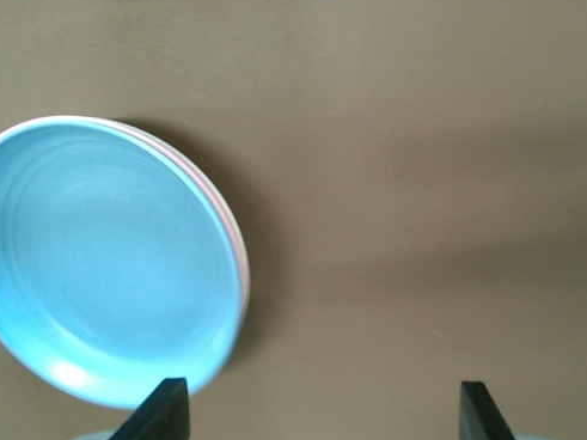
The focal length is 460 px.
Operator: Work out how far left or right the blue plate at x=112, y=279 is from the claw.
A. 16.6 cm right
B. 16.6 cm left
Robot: B
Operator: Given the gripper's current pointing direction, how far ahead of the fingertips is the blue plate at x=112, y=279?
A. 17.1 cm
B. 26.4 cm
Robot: A
